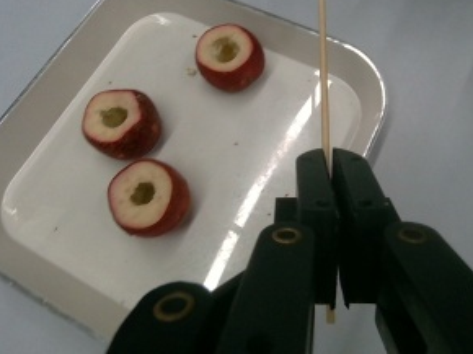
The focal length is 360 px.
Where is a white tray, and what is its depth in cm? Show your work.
Location: (31, 225)
Endpoints: (47, 302), (245, 5)
Size in the image = sqrt((245 - 47)**2 + (302 - 5)**2) = 357 px
Real size ~ 15.0 cm
Depth = focal length * real size / size in the image = 360 * 15.0 / 357 = 15.1 cm
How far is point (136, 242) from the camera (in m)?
0.151
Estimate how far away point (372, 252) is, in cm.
7.5
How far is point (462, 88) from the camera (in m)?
0.171
